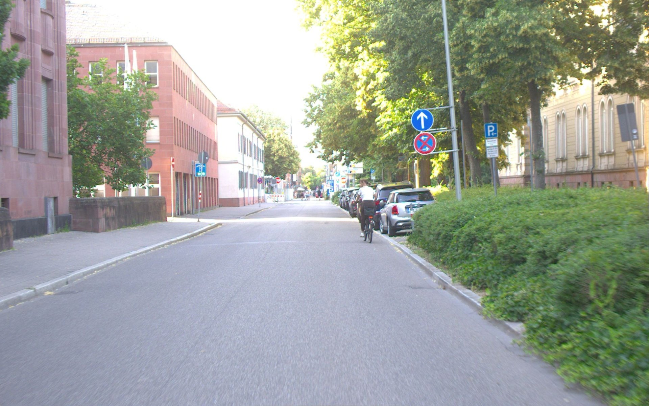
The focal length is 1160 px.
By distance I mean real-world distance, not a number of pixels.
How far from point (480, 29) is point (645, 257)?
79.7 ft

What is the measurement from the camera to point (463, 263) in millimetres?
20180

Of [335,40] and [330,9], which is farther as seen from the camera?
[330,9]

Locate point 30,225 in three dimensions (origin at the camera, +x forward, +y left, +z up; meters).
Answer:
(30.72, 7.73, -0.69)

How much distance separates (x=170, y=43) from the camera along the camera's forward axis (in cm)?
6320

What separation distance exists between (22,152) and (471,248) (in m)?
15.2

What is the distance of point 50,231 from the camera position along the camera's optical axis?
32.9 meters

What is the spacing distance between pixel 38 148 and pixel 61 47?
4773 millimetres

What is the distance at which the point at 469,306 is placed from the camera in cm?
1562

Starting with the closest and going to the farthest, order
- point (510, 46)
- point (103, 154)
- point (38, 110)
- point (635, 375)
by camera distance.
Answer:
point (635, 375) < point (510, 46) < point (38, 110) < point (103, 154)

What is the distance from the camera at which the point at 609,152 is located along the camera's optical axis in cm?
7324

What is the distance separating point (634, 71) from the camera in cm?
3310

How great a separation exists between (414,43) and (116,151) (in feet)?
39.5

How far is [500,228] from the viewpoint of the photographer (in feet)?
61.2

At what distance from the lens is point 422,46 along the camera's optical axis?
3917 cm

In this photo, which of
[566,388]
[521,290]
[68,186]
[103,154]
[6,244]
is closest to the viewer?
[566,388]

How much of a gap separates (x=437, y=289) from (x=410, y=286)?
1.84 feet

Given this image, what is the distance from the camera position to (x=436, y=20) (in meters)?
37.9

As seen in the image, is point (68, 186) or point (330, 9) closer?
point (68, 186)

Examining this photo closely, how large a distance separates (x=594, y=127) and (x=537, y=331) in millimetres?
68781

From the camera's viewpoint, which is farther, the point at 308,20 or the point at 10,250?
the point at 308,20

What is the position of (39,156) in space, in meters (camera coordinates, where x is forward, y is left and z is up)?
(32.09, 7.85, 1.17)

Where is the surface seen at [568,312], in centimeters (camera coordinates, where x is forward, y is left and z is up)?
(1003, -213, -98)
